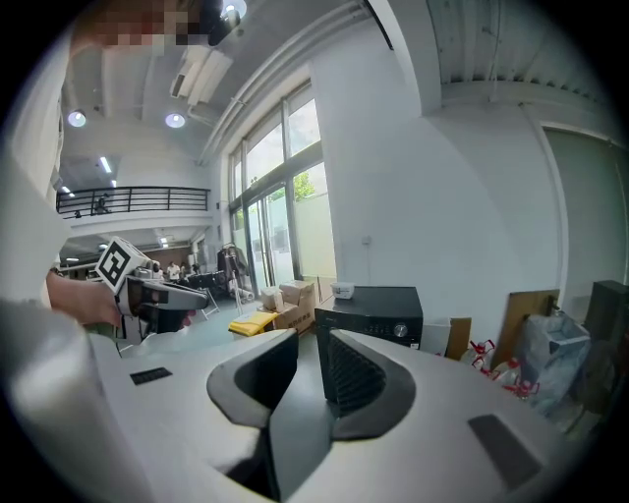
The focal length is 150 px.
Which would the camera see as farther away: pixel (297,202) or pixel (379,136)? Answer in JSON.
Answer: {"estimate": "pixel (297,202)"}
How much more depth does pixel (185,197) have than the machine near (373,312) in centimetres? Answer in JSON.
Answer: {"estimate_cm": 291}
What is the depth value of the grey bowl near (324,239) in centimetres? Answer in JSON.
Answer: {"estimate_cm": null}
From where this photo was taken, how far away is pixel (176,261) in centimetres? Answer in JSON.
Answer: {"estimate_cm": 566}
